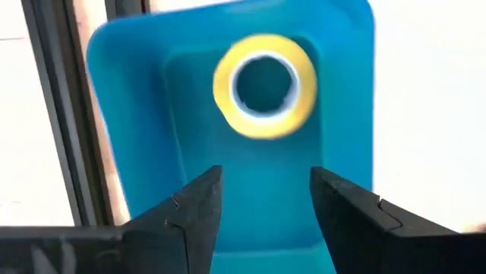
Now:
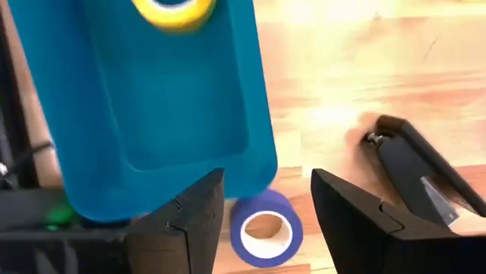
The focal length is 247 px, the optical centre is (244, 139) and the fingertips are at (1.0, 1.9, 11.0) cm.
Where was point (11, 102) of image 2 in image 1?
[99, 187]
